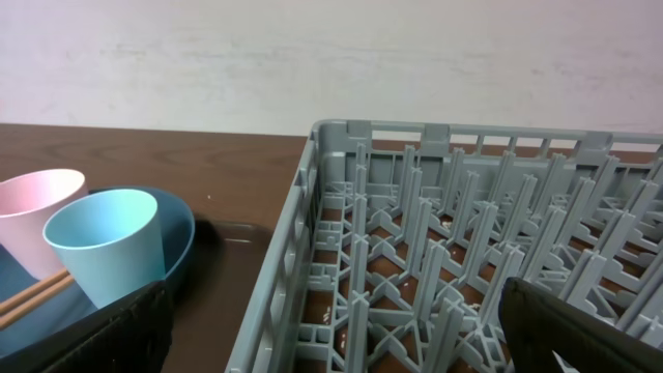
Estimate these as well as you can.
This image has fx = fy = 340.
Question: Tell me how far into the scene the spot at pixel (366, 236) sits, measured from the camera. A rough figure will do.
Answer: 35 cm

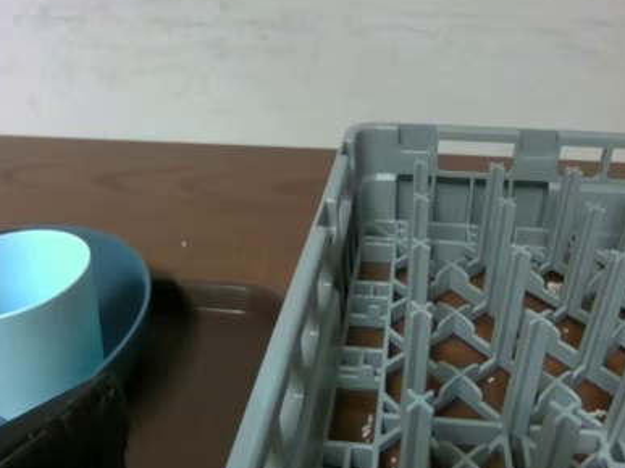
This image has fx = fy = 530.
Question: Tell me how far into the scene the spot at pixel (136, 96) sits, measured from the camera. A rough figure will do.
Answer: 63 cm

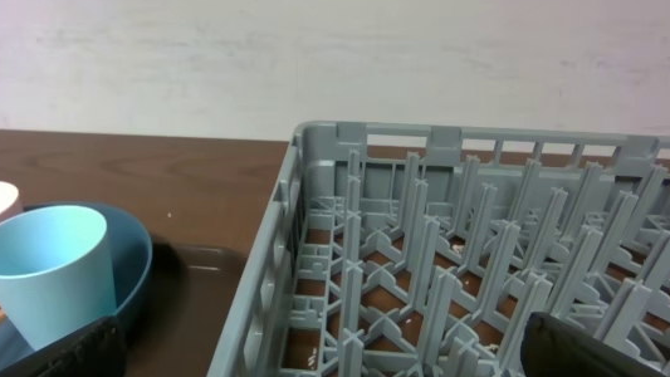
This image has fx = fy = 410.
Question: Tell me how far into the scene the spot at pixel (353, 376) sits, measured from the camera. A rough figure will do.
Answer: 20 cm

